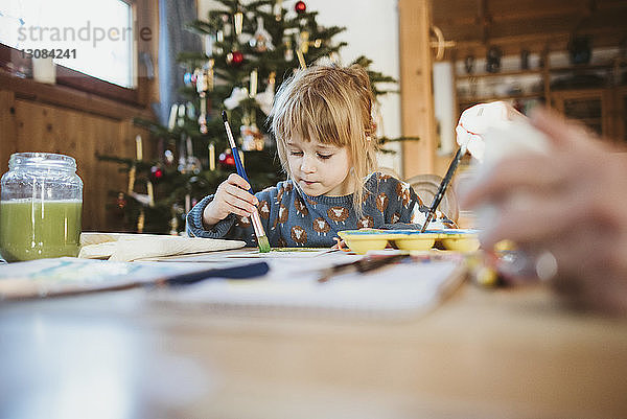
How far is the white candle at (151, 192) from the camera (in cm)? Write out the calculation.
Edges: (149, 181), (152, 206)
Real size parallel to the image plane ≈ 11.9 cm
Size in pixels = √((152 - 149)² + (206 - 181)²) = 25 px
Focal length ≈ 500 px
Distance = focal length · real size / size in pixels = 500 · 11.9 / 25 = 238.0 cm
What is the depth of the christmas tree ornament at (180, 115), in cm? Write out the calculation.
Edges: (182, 103), (180, 127)
Real size parallel to the image plane ≈ 11.5 cm
Size in pixels = √((182 - 180)² + (127 - 103)²) = 24 px
Distance = focal length · real size / size in pixels = 500 · 11.5 / 24 = 239.6 cm
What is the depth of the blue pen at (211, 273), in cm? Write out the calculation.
Edges: (162, 282), (270, 268)
Real size parallel to the image plane ≈ 7.8 cm
Size in pixels = √((270 - 162)² + (282 - 268)²) = 109 px
Distance = focal length · real size / size in pixels = 500 · 7.8 / 109 = 35.8 cm
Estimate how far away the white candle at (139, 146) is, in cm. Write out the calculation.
Edges: (138, 134), (139, 160)
Real size parallel to the image plane ≈ 13.0 cm
Size in pixels = √((139 - 138)² + (160 - 134)²) = 26 px
Distance = focal length · real size / size in pixels = 500 · 13.0 / 26 = 250.0 cm
